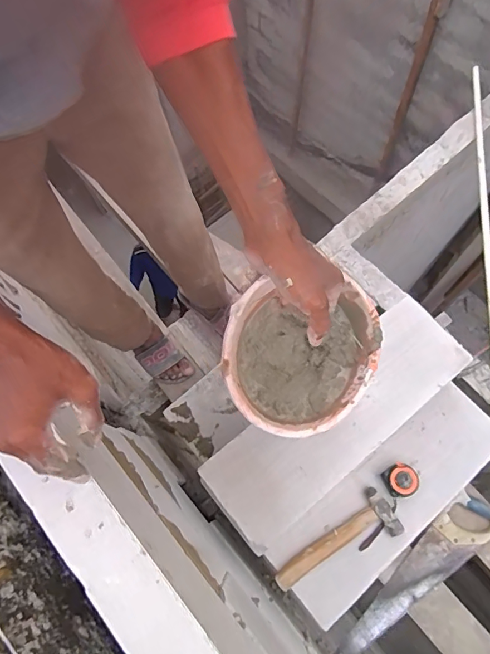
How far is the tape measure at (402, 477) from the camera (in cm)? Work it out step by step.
Edges: (393, 464), (411, 495)
Real size parallel to the image plane ≈ 8.1 cm
Size in pixels = √((411 - 393)² + (495 - 464)²) = 36 px
Focal length ≈ 450 px
Distance = focal length · real size / size in pixels = 450 · 8.1 / 36 = 101.2 cm
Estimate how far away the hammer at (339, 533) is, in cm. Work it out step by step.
Edges: (274, 579), (397, 518)
Real size parallel to the image plane ≈ 29.6 cm
Size in pixels = √((397 - 274)² + (579 - 518)²) = 137 px
Distance = focal length · real size / size in pixels = 450 · 29.6 / 137 = 97.2 cm
